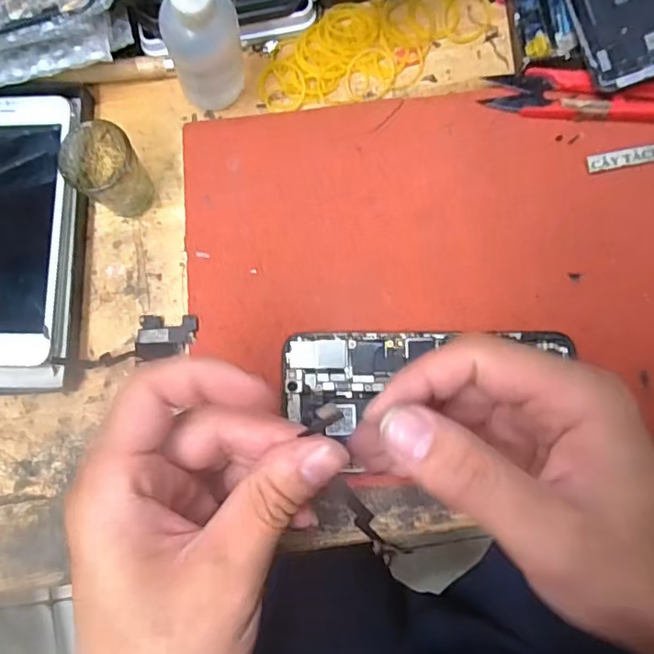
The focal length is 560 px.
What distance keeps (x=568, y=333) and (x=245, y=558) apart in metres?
0.20

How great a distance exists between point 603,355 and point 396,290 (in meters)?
0.10

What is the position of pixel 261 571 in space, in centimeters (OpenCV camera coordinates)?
(-2.3, 8.2, 18.3)

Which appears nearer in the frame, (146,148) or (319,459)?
(319,459)

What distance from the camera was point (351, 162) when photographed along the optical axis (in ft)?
1.02

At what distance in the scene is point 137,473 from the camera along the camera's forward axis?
177 millimetres

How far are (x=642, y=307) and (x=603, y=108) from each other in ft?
0.33

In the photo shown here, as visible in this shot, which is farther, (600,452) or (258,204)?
(258,204)

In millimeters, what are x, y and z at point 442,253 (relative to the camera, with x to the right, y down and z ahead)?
(58, -37, 301)

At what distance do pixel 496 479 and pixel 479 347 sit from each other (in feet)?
0.16

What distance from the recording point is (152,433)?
186 millimetres

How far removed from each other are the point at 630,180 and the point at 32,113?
0.32m

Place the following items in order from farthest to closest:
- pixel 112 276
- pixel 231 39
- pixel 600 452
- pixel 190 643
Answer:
1. pixel 112 276
2. pixel 231 39
3. pixel 600 452
4. pixel 190 643

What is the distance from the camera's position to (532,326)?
0.29 m

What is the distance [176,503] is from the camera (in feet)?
0.67

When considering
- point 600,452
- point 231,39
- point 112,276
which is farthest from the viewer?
point 112,276

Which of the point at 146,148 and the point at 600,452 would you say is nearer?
the point at 600,452

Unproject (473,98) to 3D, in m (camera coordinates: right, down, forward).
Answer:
(0.076, -0.120, 0.311)

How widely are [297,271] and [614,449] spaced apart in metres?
0.17

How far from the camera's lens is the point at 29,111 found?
31.2 cm

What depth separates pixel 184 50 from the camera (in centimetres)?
26.5

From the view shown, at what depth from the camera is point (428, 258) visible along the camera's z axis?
0.30 meters

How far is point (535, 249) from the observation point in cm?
29.9
